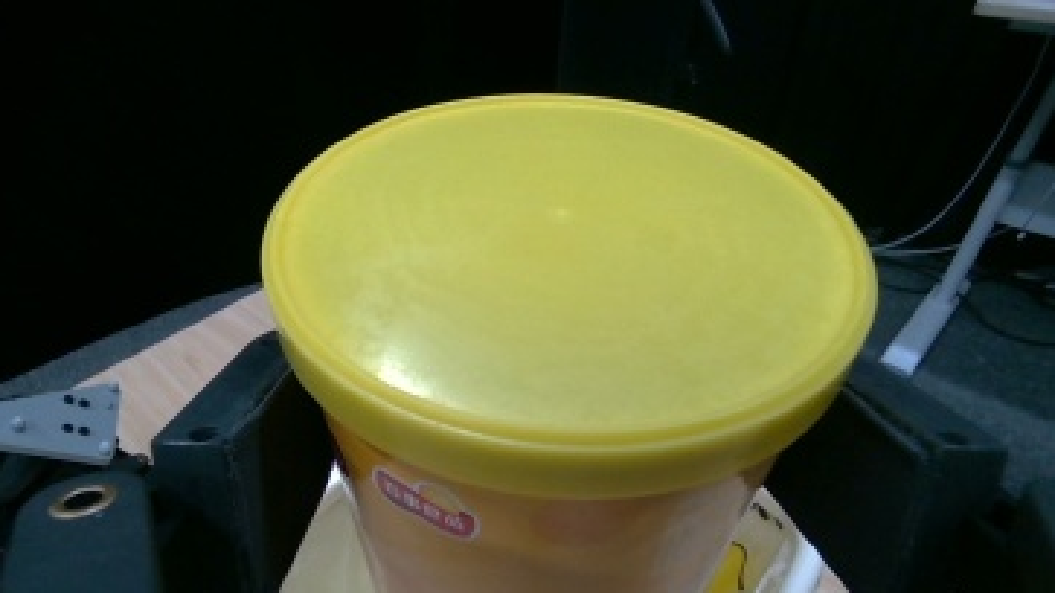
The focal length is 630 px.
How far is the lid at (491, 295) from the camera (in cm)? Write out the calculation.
True size ~ 6.7 cm
Edge pixels: (268, 295), (873, 295)
Apparent size = 873 - 268 = 605 px
Distance from the camera = focal length * true size / apparent size = 630 * 6.7 / 605 = 7.0 cm
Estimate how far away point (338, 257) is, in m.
0.07
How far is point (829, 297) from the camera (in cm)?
6.9
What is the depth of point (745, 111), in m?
1.74
